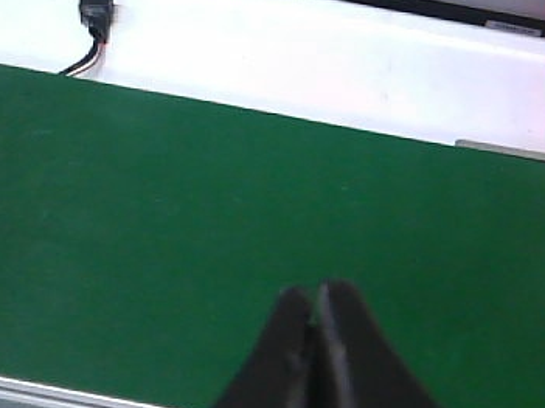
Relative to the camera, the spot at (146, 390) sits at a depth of 0.291 m.
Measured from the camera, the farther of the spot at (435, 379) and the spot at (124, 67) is the spot at (124, 67).
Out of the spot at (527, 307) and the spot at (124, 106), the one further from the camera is the spot at (124, 106).
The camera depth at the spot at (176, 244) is 0.326 m.
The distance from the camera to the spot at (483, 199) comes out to 0.346 m.
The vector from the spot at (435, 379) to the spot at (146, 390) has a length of 0.108 m.
